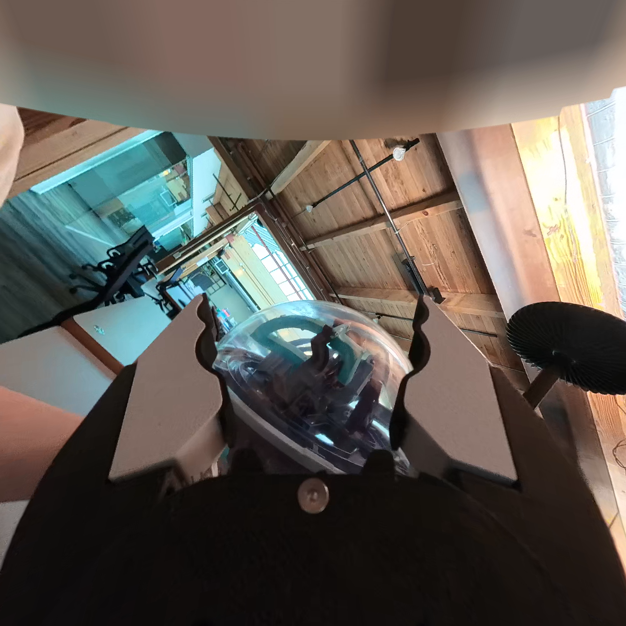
<question>Identify whichever of point <369, 335> and point <240, 442> lies farther from the camera.</question>
<answer>point <369, 335></answer>
<question>Identify whichever of point <15, 470> and point <565, 273> lies farther from the camera.</question>
<answer>point <565, 273></answer>
<question>Identify whichever of point <556, 189> and point <328, 156> lies farther from the camera.</question>
<answer>point <328, 156></answer>
<question>camera to point <429, 232> distance pls</question>
<answer>10.2 ft</answer>
<question>What is the direct line distance between point <429, 232> and point <565, 273>?</question>
<answer>5.1 ft</answer>
<question>distance point <15, 470> and point <556, 189></question>
<answer>7.3 ft</answer>
<question>Next, the distance between point <369, 335> and point <328, 156>.</question>
<answer>13.3 ft</answer>
